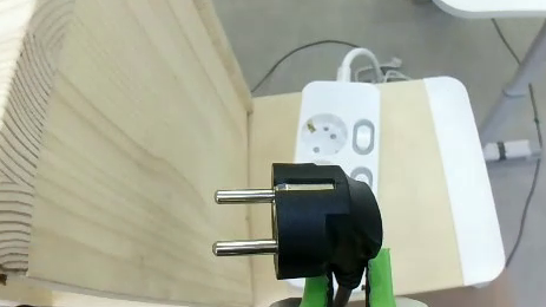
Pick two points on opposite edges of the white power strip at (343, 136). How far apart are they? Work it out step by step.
Actual span ≈ 6.9 cm
Edge pixels: (298, 132), (379, 140)
Apparent span = sqrt((379 - 298)^2 + (140 - 132)^2) = 81 px
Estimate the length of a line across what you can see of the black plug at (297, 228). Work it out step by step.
Actual span ≈ 3.3 cm
Edge pixels: (295, 276), (301, 164)
Apparent span = sqrt((301 - 295)^2 + (276 - 164)^2) = 112 px
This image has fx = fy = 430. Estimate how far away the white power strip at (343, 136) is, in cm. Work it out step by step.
Distance = focal length * actual span / apparent span = 430 * 6.9 / 81 = 36.6 cm
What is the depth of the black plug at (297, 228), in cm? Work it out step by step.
Distance = focal length * actual span / apparent span = 430 * 3.3 / 112 = 12.7 cm
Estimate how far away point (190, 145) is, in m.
0.23
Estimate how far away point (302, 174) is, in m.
0.12
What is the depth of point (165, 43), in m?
0.20
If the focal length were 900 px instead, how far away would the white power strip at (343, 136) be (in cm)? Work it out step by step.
Distance = focal length * actual span / apparent span = 900 * 6.9 / 81 = 76.7 cm
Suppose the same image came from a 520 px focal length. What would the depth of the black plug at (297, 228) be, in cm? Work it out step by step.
Distance = focal length * actual span / apparent span = 520 * 3.3 / 112 = 15.3 cm
